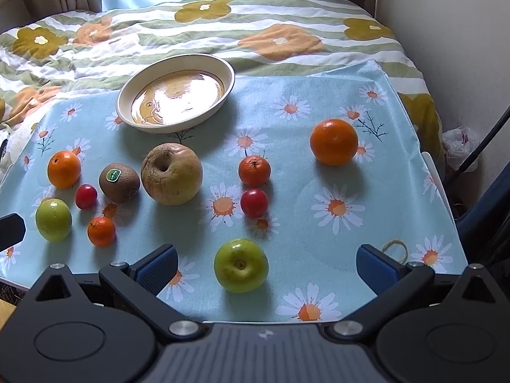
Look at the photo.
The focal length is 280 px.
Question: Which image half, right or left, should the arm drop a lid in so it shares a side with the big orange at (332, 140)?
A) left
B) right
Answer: B

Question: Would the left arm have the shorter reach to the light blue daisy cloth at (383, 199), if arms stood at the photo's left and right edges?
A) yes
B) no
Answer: B

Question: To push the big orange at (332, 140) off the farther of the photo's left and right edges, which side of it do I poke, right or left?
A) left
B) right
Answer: B

